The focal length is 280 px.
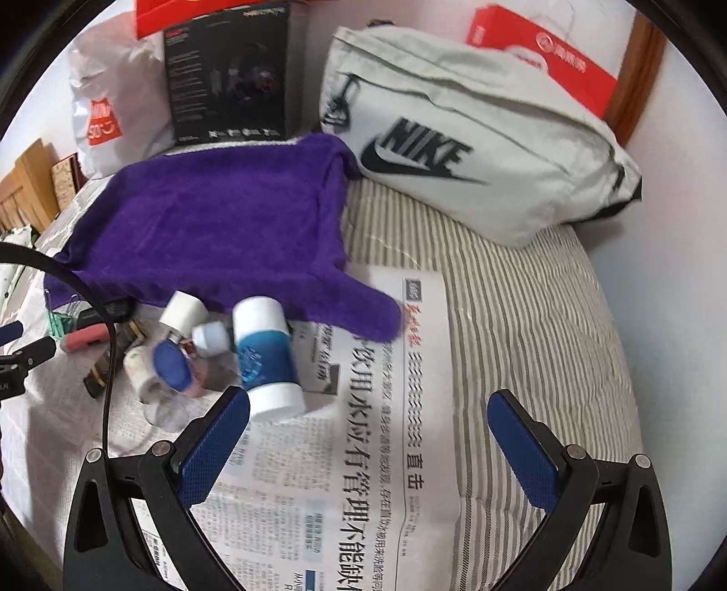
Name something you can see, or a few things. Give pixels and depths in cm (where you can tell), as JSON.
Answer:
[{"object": "newspaper", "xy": [386, 454], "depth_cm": 15.9}, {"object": "towel", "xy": [218, 227], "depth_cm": 24.1}, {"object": "white adapter", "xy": [183, 313], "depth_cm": 16.7}, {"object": "black box", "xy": [226, 73]}, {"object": "blue cap", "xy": [171, 363], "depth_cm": 13.8}]

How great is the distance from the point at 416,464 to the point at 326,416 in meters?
0.066

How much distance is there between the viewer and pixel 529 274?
273 millimetres

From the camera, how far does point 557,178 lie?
203mm

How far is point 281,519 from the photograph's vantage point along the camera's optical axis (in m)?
0.125

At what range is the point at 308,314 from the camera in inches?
7.78

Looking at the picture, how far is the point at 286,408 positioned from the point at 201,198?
263 millimetres

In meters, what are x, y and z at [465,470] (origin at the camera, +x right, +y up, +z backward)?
(0.064, -0.109, -0.158)

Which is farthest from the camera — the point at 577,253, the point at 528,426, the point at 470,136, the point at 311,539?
the point at 577,253

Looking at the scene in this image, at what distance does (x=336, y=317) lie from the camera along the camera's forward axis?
196 millimetres

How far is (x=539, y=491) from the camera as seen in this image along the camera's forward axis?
0.059m

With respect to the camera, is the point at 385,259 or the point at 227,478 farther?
the point at 385,259

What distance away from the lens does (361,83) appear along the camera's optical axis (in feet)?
0.760

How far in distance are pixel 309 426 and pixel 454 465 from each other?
0.098 m

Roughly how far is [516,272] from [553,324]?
0.069 meters

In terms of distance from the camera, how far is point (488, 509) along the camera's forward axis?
0.467 ft

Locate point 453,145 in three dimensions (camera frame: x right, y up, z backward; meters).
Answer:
(0.082, 0.159, -0.230)

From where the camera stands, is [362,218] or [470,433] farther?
[362,218]
